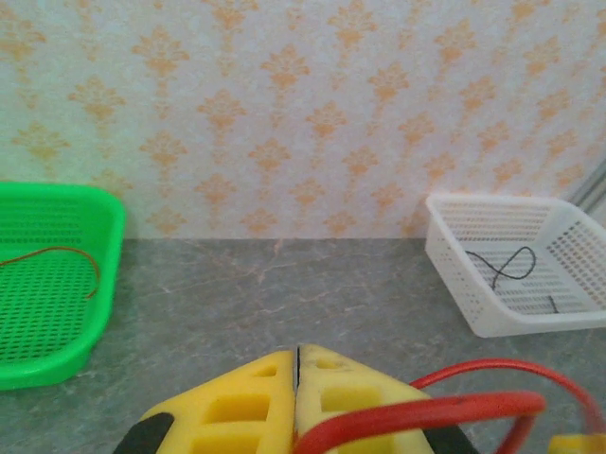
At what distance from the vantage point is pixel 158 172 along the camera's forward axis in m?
0.512

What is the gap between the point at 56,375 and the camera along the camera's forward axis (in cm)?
37.4

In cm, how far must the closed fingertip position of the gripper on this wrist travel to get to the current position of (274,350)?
41.4

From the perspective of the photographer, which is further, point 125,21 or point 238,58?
point 238,58

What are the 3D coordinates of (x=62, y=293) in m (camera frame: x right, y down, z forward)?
(-0.305, 0.085, 0.478)

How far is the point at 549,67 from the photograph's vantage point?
52.4cm

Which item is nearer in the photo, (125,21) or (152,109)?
(125,21)

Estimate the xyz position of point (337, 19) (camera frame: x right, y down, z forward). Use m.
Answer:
(0.045, -0.240, 0.425)

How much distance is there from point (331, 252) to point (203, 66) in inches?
14.01

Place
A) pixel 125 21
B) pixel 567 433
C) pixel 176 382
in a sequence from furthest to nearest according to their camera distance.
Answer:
pixel 567 433 → pixel 176 382 → pixel 125 21

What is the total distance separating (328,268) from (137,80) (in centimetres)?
38.1

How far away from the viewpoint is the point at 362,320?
1.803 ft

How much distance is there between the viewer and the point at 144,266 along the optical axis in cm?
54.3

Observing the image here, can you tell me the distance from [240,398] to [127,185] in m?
0.506

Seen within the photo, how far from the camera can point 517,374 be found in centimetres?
53.3

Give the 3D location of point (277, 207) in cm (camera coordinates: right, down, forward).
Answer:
(-3.3, -3.3, 59.9)

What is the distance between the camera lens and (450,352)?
1.764ft

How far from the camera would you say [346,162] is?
56.7 centimetres

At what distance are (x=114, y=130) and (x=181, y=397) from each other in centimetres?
46.9

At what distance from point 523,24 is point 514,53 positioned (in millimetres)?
36

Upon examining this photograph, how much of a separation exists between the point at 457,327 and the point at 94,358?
19.94 inches

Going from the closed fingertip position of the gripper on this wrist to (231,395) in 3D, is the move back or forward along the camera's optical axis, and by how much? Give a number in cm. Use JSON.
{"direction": "back", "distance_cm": 2.2}

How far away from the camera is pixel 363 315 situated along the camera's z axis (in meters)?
0.556

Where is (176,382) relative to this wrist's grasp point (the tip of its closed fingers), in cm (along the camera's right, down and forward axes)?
(-14.3, 14.5, 33.7)

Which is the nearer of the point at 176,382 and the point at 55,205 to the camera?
the point at 176,382

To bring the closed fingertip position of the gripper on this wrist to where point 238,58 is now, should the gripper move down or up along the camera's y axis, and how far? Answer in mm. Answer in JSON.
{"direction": "up", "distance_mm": 233}

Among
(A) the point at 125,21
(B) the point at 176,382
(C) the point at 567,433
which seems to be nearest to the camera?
(A) the point at 125,21
